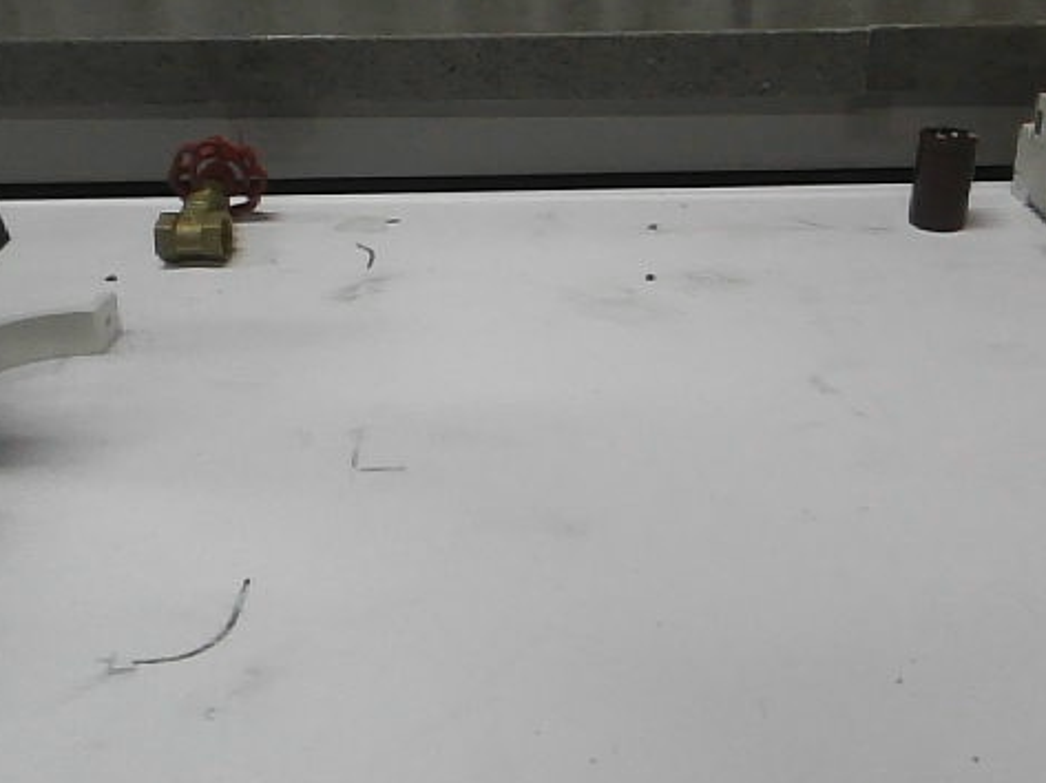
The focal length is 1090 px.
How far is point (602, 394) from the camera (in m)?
0.451
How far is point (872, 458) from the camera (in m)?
0.406
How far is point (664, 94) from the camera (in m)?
0.632
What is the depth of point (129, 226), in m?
0.624
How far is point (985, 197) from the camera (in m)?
0.641
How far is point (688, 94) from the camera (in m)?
0.630
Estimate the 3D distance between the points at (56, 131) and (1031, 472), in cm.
56.8
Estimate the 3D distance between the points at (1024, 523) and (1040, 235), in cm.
25.5
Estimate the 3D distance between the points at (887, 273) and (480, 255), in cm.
21.1
